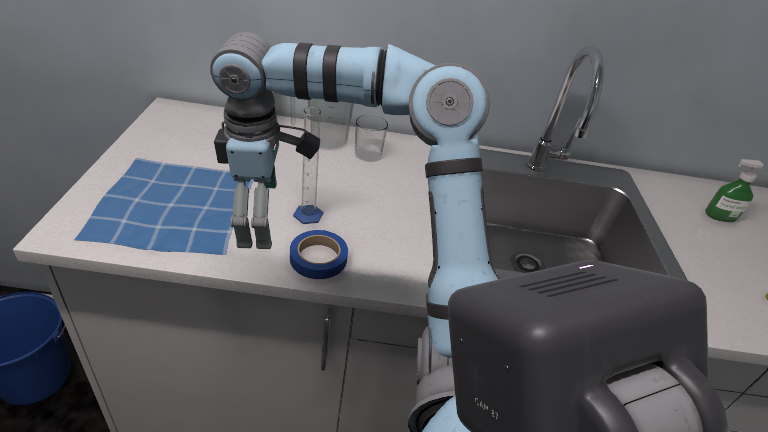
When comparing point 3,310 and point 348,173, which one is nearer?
point 348,173

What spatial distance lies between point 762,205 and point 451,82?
126.1 cm

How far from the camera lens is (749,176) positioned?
3.934 ft

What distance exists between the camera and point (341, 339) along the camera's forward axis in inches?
42.29

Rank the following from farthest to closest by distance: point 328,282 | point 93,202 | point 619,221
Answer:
point 619,221, point 93,202, point 328,282

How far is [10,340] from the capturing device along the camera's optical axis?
5.505 ft

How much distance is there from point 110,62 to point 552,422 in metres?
1.456

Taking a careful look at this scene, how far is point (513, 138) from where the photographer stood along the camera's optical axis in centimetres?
139.7

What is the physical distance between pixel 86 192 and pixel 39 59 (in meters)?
0.556

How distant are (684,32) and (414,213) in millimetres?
767

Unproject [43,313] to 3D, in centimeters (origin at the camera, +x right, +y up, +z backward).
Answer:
(-112.1, -32.1, -167.0)

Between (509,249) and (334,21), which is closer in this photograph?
(334,21)

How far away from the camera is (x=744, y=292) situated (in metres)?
1.077

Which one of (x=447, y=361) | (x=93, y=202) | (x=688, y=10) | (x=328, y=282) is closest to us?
(x=447, y=361)

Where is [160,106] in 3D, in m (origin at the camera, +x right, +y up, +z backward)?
(-0.601, 0.294, -1.363)

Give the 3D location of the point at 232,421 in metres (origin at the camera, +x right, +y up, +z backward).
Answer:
(-0.395, -0.536, -1.322)

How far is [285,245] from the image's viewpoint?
1011 millimetres

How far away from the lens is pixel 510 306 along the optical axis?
26.2 cm

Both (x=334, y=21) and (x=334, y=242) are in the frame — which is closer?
(x=334, y=242)

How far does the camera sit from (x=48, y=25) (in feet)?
4.237

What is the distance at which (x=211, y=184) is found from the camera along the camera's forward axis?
113.0cm

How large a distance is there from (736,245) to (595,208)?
326mm

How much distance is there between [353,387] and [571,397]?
1.009m
